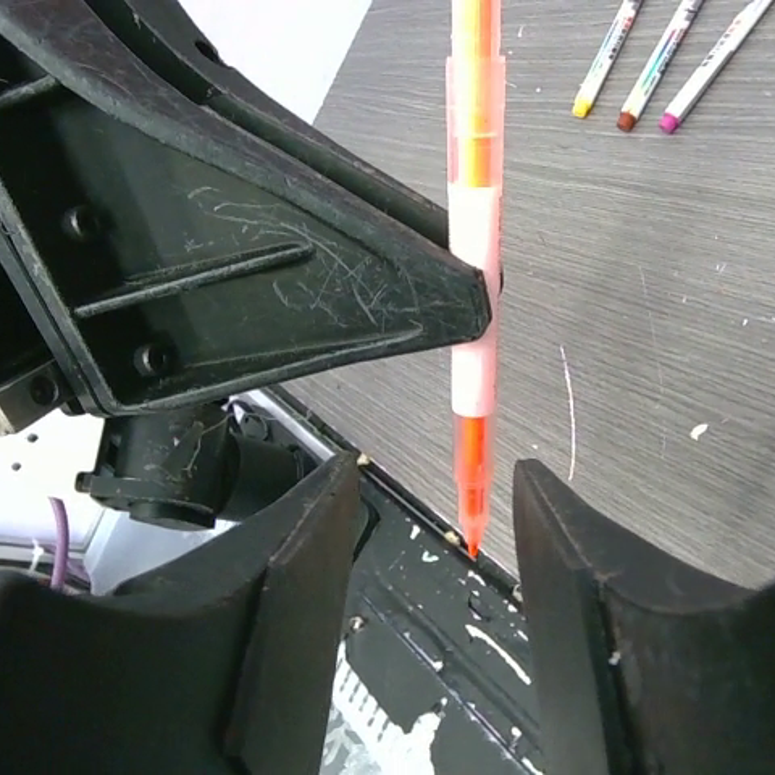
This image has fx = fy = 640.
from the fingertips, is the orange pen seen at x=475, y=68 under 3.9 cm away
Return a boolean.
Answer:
false
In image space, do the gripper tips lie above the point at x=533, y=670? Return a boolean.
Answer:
true
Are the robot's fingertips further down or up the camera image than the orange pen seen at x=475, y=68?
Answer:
down
